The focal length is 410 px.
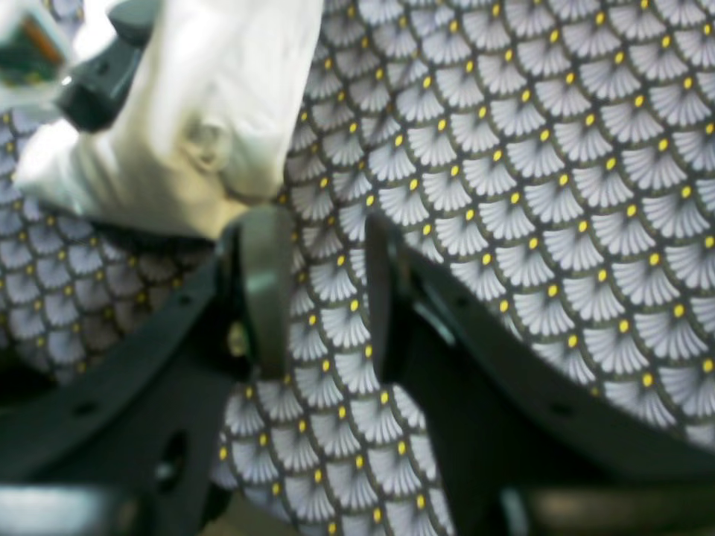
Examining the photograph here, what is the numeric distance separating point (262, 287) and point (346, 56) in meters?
0.232

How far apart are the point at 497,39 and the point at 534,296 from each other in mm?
160

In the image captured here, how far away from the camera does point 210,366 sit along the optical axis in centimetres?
8.3

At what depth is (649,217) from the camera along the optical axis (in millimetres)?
236

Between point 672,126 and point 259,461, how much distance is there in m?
0.304

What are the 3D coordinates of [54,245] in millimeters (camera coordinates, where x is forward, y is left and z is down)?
(277, 219, -16)

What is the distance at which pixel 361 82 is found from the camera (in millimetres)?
265

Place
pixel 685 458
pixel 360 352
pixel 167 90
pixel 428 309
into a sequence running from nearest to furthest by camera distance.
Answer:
pixel 685 458 → pixel 428 309 → pixel 167 90 → pixel 360 352

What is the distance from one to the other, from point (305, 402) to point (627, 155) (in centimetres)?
23.2

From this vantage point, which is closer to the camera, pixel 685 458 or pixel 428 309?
pixel 685 458

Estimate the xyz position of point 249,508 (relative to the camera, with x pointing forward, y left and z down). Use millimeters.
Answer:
(233, 64, 140)

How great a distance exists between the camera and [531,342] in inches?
9.24

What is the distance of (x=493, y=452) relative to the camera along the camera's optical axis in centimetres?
6.6

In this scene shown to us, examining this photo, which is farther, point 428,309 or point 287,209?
point 287,209

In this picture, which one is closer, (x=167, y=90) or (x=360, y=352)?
(x=167, y=90)

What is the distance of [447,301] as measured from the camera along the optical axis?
83mm

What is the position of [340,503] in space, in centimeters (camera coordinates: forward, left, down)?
(23.2, 1.0, 13.4)

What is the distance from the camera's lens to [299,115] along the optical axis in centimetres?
26.7

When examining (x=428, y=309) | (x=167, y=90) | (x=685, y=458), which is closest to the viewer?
(x=685, y=458)

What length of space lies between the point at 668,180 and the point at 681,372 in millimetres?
104

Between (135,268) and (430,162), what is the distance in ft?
0.676

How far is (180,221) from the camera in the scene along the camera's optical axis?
0.757ft

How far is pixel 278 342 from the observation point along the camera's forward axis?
3.58 inches
